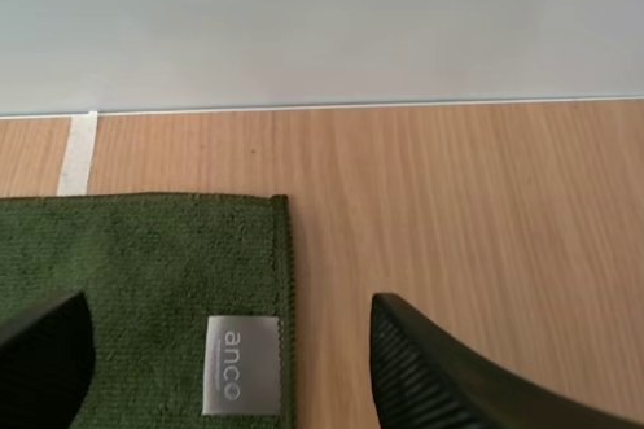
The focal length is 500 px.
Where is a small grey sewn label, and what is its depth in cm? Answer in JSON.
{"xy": [244, 363], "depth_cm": 17.1}
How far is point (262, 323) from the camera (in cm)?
17.5
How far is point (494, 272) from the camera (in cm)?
17.9
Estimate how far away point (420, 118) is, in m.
0.203
